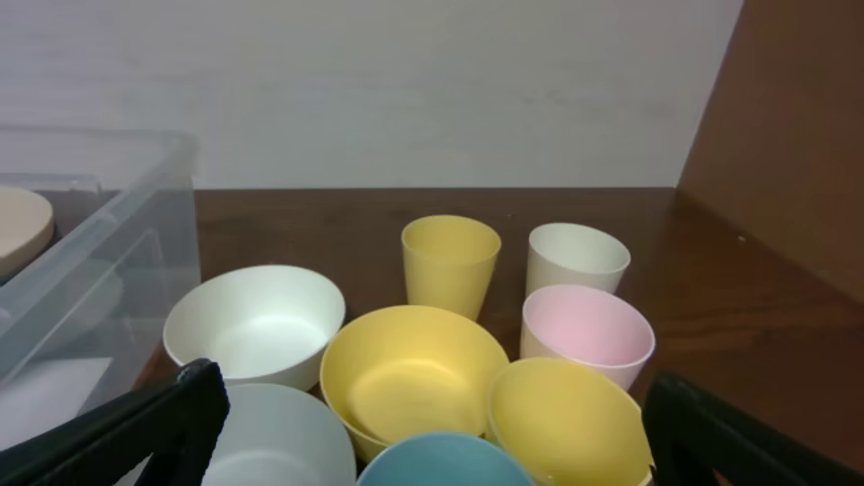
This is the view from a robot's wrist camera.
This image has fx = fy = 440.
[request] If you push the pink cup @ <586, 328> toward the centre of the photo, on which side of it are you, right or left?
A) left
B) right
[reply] B
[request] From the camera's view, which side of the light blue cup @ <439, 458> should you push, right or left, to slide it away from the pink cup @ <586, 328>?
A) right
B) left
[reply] A
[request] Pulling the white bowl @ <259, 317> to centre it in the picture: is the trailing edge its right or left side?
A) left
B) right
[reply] A
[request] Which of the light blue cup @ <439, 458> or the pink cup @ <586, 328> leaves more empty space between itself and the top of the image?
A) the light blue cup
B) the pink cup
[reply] A
